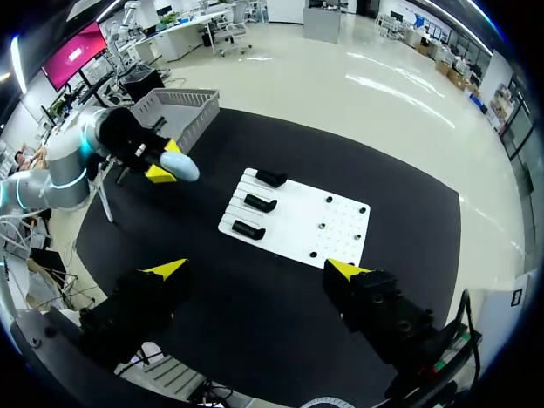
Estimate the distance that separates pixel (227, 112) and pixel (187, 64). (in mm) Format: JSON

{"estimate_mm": 3048}

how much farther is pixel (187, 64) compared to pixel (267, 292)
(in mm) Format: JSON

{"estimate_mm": 1936}

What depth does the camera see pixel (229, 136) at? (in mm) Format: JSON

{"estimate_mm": 464}

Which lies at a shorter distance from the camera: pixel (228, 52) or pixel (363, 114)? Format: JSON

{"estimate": "pixel (363, 114)"}

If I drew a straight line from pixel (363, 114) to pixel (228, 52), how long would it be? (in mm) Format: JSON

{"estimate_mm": 2482}

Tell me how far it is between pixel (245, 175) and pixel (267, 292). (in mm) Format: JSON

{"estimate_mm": 252}

